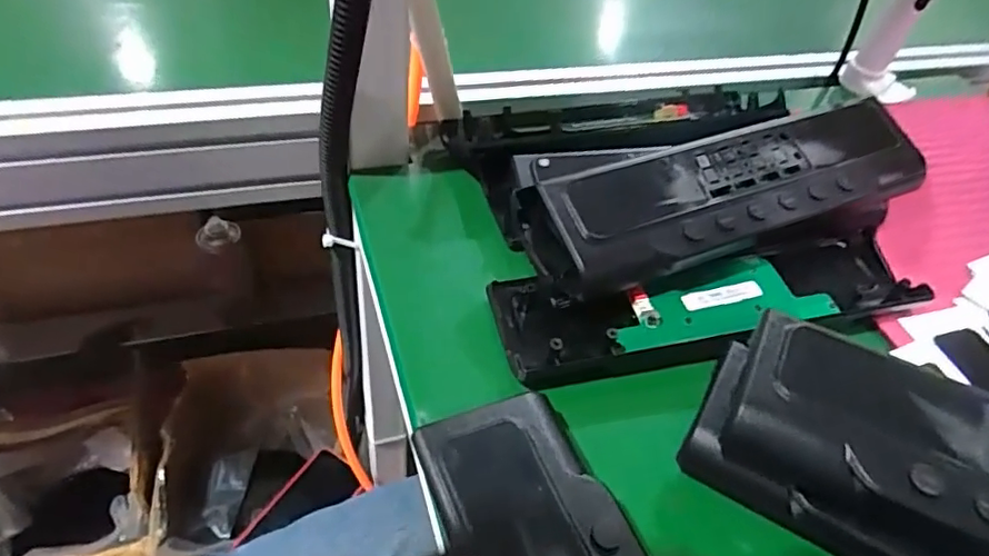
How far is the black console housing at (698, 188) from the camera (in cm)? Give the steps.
Opposite edges: (523, 247), (919, 152)
Actual size ≈ 23.7 cm
Size in pixels = √((919 - 523)² + (247 - 152)²) = 407 px
Focal length ≈ 620 px
Distance from the camera = focal length × actual size / size in pixels = 620 × 23.7 / 407 = 36.1 cm
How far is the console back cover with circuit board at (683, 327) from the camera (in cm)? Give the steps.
Opposite edges: (501, 341), (926, 284)
Actual size ≈ 24.4 cm
Size in pixels = √((926 - 501)² + (341 - 284)²) = 429 px
Distance from the camera = focal length × actual size / size in pixels = 620 × 24.4 / 429 = 35.3 cm
